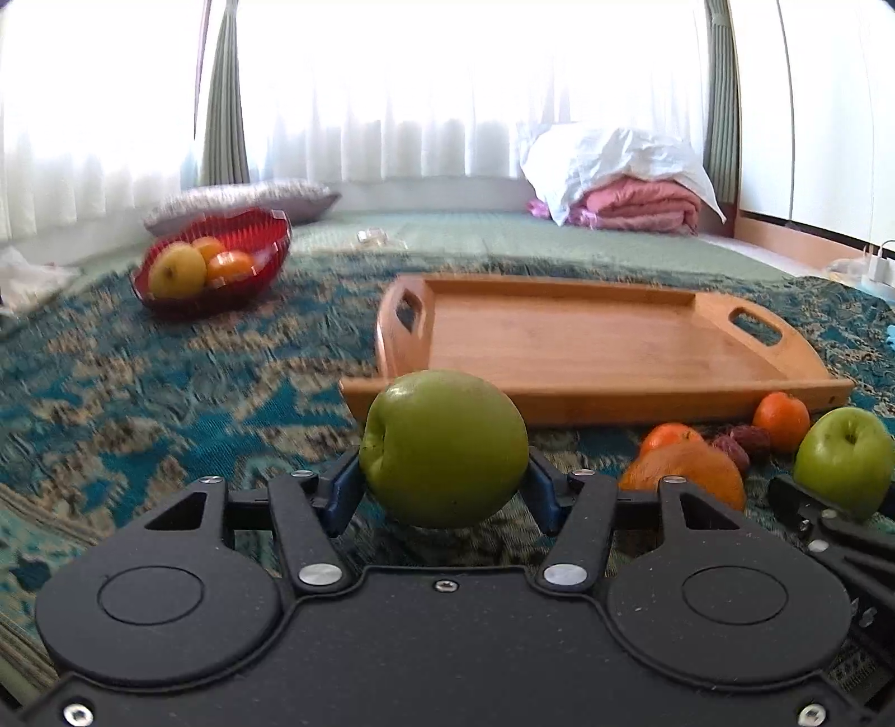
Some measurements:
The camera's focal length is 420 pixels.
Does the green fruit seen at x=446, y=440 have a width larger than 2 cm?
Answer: Yes
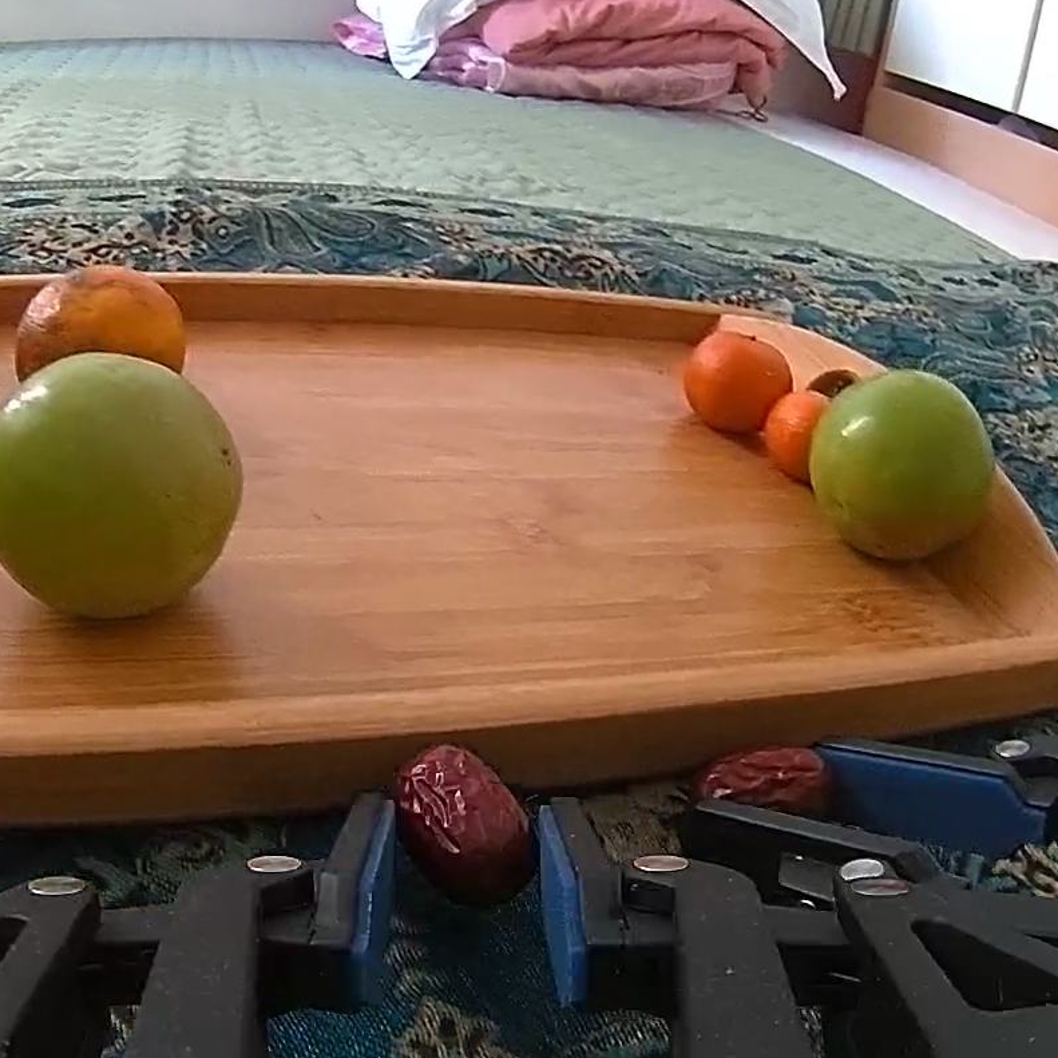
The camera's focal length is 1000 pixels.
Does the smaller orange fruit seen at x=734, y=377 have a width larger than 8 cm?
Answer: No
